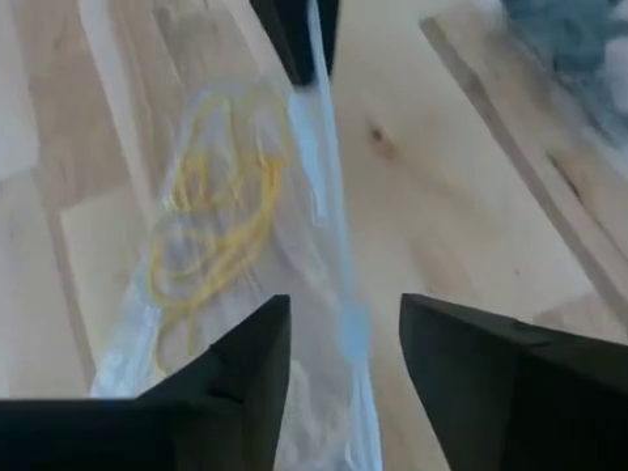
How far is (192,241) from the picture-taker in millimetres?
210

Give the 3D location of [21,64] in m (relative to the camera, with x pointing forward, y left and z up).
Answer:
(0.258, 0.182, 0.106)

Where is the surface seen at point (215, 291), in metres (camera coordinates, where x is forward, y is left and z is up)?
(0.201, 0.047, -0.027)

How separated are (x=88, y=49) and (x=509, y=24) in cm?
24.3

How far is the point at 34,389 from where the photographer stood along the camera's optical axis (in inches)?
7.69

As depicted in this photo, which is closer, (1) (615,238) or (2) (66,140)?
(1) (615,238)

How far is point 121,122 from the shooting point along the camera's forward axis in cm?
23.6

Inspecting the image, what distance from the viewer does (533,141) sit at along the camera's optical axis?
0.21 meters

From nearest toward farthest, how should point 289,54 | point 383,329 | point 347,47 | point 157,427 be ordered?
point 157,427, point 289,54, point 383,329, point 347,47

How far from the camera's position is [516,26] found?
0.22 metres

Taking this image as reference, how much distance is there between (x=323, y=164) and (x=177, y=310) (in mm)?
102

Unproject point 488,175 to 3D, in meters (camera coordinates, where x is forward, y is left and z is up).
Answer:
(0.205, -0.084, 0.028)

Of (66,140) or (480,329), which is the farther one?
(66,140)

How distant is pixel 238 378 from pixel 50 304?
0.622 ft

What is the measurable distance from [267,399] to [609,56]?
9.01 inches

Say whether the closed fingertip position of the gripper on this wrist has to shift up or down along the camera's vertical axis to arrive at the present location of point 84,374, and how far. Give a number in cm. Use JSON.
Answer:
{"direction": "down", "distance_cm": 4.7}

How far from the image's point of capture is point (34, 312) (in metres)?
0.21

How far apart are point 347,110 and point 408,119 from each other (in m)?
0.03

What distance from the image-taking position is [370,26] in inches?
9.36

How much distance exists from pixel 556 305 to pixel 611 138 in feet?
0.29

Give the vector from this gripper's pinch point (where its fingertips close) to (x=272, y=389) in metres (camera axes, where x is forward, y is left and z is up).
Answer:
(-0.033, 0.015, -0.009)

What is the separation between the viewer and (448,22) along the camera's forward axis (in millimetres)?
233

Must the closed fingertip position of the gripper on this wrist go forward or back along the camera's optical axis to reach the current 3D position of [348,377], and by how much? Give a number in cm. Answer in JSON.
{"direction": "forward", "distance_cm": 7.5}

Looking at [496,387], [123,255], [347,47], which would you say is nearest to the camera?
[496,387]

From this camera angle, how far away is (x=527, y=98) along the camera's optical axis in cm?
21.5

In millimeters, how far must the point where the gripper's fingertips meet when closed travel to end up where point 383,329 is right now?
86
